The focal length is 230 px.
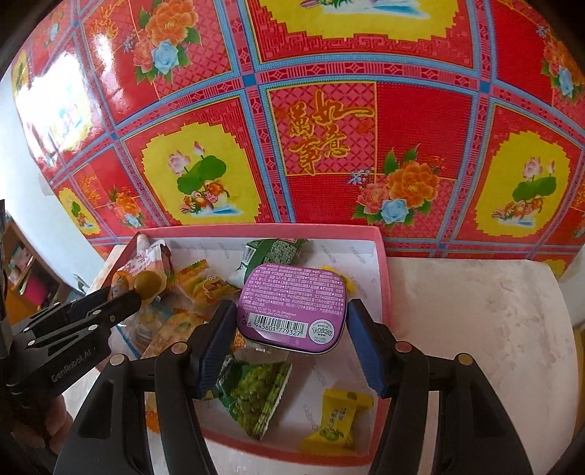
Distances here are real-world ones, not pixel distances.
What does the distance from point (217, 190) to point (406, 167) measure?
0.15 metres

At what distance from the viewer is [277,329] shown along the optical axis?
105mm

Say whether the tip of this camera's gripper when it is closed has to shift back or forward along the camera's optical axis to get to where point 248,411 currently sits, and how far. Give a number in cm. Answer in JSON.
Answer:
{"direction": "back", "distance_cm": 2.6}

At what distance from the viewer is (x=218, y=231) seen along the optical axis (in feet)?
0.71

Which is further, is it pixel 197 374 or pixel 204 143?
pixel 204 143

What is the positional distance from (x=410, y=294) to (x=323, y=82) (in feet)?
0.55

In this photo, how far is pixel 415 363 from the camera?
62 millimetres

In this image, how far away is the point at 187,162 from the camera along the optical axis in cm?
16.4

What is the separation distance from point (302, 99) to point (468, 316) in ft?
0.66

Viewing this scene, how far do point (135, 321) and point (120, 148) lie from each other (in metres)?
0.16

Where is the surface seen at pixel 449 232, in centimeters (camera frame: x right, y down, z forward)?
(13.9, -1.1, 16.5)

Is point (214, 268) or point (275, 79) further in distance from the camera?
point (214, 268)

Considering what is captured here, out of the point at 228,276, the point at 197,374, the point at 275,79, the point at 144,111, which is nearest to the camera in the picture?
the point at 197,374

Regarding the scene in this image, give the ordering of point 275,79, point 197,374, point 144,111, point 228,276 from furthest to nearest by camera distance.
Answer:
point 228,276, point 144,111, point 275,79, point 197,374

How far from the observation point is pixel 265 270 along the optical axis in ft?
0.42

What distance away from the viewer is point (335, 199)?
0.17 m

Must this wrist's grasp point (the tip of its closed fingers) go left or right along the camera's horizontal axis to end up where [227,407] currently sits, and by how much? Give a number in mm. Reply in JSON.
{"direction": "left", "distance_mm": 39}

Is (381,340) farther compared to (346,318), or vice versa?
(346,318)

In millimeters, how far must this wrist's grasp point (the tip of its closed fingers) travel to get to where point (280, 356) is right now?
35

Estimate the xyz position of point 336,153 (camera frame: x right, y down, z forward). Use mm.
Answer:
(29, -61, 140)

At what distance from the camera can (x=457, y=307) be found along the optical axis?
0.14m

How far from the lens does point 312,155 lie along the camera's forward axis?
0.476 feet

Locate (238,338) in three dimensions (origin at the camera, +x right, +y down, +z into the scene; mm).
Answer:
(-37, 63, 139)

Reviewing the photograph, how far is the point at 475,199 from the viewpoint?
133 millimetres

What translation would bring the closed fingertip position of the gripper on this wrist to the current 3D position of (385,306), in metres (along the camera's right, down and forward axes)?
(0.060, 0.004, 0.007)

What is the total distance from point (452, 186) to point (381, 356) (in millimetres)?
137

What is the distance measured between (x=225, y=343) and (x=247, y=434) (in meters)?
0.09
